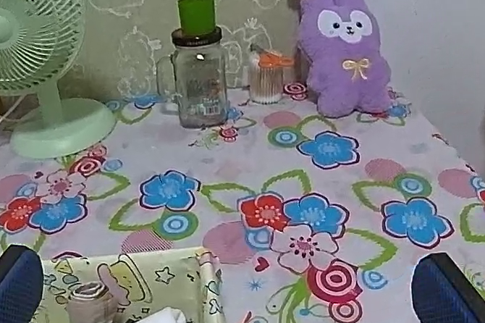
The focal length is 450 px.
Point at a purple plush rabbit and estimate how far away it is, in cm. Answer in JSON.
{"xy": [345, 60], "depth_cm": 65.8}
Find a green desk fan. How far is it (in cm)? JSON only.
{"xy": [18, 44], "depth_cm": 49.9}
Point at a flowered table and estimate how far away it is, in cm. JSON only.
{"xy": [293, 196], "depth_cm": 50.8}
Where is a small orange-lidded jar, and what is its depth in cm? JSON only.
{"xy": [268, 80], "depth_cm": 71.7}
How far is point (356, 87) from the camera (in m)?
0.656
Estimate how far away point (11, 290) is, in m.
0.092
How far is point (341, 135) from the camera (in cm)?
62.5
